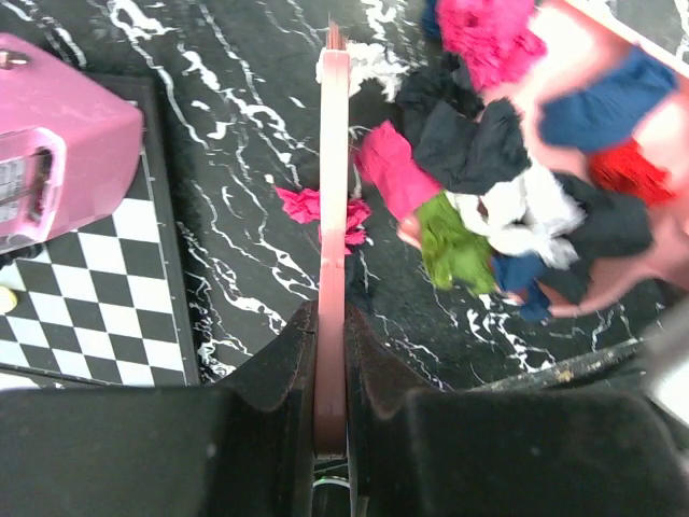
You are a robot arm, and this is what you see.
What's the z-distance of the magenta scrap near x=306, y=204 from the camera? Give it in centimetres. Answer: about 29.8 cm
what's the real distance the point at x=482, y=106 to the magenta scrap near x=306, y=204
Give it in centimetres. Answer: about 13.1 cm
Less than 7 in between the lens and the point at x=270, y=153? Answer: no
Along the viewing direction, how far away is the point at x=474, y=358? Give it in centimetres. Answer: about 36.7 cm
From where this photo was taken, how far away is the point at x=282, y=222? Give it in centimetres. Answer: about 32.8 cm
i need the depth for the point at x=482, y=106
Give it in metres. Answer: about 0.225 m
